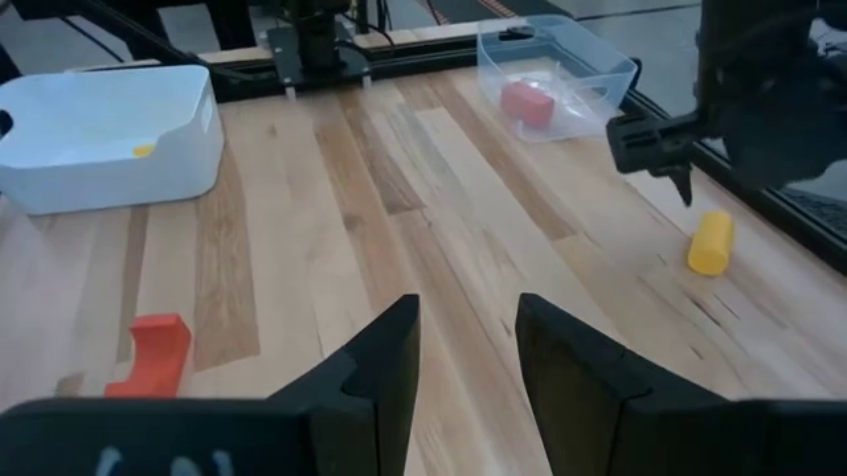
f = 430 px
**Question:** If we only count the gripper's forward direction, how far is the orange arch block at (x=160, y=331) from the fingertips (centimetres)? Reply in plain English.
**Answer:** 15.8 centimeters or so.

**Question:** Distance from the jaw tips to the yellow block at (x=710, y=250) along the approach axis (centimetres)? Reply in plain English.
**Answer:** 24.2 centimeters.

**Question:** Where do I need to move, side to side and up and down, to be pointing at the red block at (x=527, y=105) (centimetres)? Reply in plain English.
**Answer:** 10.1 centimeters to the right and 3.1 centimeters up to line up with the red block at (x=527, y=105).

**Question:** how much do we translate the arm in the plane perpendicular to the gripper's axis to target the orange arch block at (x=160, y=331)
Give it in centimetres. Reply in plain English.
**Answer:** Needs 19.8 centimeters to the left and 10.6 centimeters down to point at the orange arch block at (x=160, y=331).

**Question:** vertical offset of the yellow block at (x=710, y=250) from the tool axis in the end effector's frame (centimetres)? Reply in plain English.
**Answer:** The TCP, moving up or down in the end effector's frame to center on the yellow block at (x=710, y=250), needs to go 7.9 centimeters down.

